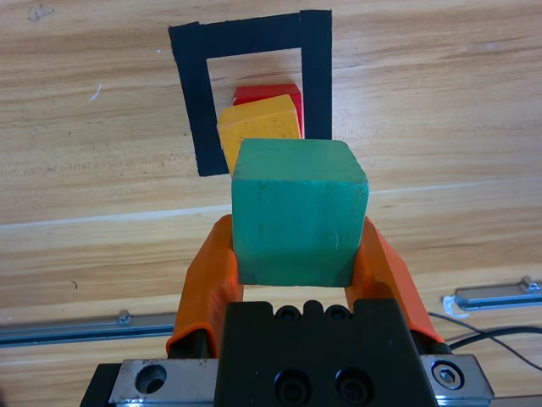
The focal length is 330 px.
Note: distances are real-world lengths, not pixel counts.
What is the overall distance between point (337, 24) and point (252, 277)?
0.575 feet

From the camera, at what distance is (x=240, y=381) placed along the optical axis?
2.44 inches

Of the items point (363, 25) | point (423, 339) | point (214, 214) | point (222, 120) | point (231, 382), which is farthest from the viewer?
point (214, 214)

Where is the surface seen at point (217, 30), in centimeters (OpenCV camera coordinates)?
(-3.3, -11.1, 20.9)

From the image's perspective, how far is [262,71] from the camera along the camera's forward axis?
222 mm

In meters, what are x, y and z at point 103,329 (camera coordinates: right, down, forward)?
(-0.161, 0.119, 0.319)

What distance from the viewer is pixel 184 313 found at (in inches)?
3.51

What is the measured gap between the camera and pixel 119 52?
0.215m

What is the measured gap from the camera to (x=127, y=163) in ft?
0.826

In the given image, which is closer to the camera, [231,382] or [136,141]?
[231,382]

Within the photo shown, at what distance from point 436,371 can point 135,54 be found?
233mm

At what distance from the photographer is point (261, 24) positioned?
208 mm

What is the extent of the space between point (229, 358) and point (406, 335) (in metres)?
0.038

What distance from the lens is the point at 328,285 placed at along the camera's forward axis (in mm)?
114

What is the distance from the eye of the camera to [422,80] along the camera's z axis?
22.6 cm

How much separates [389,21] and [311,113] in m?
0.074

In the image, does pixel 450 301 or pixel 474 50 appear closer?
pixel 474 50

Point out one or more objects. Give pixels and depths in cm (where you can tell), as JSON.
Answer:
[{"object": "red cube", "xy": [267, 92]}, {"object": "metal rail", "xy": [68, 331], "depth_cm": 31.9}, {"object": "rectangular block", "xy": [261, 119], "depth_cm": 15.9}, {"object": "green cube", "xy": [298, 212], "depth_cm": 10.0}]
